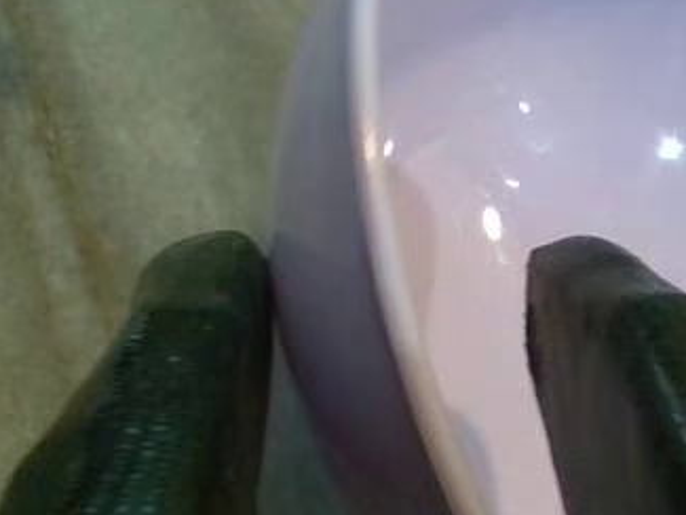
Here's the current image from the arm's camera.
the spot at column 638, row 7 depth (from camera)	16.4 cm
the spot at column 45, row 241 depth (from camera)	13.4 cm
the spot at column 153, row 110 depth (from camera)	15.3 cm
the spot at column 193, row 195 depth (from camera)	14.8 cm
